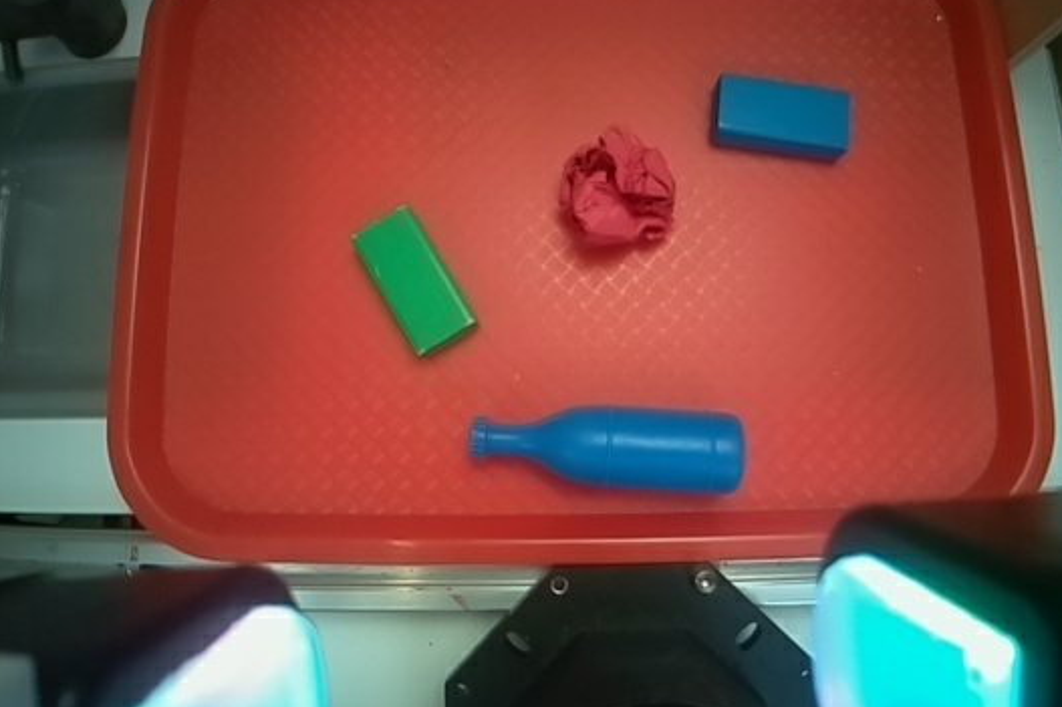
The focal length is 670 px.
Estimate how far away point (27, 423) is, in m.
0.287
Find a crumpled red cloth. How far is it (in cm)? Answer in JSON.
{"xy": [619, 186], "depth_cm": 26.1}
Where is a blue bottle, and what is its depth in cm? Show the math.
Pixel: (619, 448)
Endpoints: (469, 440), (745, 456)
Size in the image = sqrt((745 - 469)^2 + (456 - 440)^2) = 276 px
True size ≈ 11.0 cm
Distance = focal length * true size / size in the image = 670 * 11.0 / 276 = 26.7 cm
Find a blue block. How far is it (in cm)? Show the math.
Pixel: (784, 115)
Endpoints: (714, 109), (852, 128)
Size in the image = sqrt((852 - 714)^2 + (128 - 109)^2) = 139 px
True size ≈ 6.3 cm
Distance = focal length * true size / size in the image = 670 * 6.3 / 139 = 30.4 cm
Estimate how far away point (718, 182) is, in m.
0.296
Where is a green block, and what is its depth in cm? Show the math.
Pixel: (416, 278)
Endpoints: (379, 221), (449, 343)
Size in the image = sqrt((449 - 379)^2 + (343 - 221)^2) = 141 px
True size ≈ 6.1 cm
Distance = focal length * true size / size in the image = 670 * 6.1 / 141 = 29.0 cm
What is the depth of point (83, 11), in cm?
28.9
